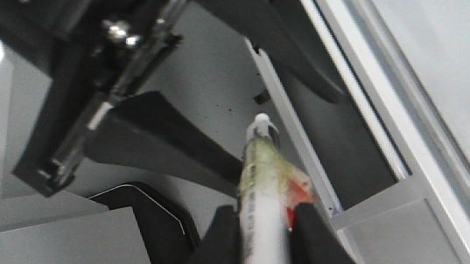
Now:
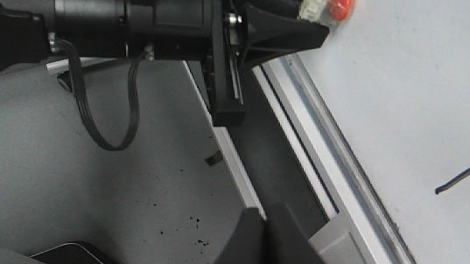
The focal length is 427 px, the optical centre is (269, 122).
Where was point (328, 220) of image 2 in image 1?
[397, 181]
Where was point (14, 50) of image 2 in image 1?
moved
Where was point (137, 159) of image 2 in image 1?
[186, 99]
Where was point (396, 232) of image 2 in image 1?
out of view
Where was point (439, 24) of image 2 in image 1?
out of view
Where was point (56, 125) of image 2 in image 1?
hidden
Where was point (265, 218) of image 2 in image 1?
on the gripper
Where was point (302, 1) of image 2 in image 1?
out of view
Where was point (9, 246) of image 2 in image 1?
[70, 186]
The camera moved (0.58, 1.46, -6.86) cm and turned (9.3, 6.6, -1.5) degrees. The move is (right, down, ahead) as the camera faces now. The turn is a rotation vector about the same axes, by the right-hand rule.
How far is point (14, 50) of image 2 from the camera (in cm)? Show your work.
Match in image 1: it moved, so can't triangulate
Estimated depth: about 25.3 cm
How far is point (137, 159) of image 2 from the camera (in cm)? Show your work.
Match in image 1: (186, 99)
Lens distortion: small
Corrected for the turn = (186, 99) rotated by (-9.3, -6.6, 1.5) degrees = (133, 166)
Shift in y = 166 - 159 = 7 px, too small to triangulate
Estimated depth: about 122.4 cm
